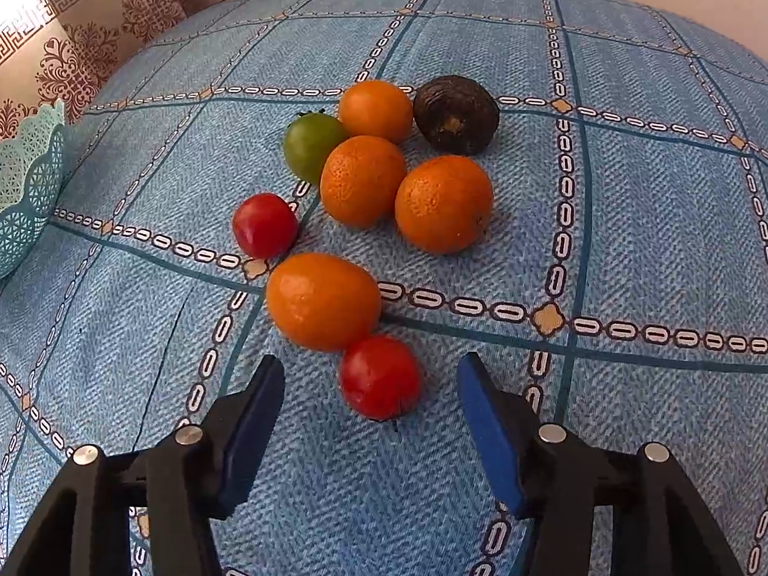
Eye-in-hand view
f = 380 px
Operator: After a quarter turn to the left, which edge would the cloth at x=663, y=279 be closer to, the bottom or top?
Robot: Top.
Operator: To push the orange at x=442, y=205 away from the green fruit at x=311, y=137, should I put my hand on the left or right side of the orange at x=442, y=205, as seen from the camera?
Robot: Left.
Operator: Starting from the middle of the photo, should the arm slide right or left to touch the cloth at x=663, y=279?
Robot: Right.
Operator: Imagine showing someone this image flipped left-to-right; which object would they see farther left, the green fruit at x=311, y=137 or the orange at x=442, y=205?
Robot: The orange.
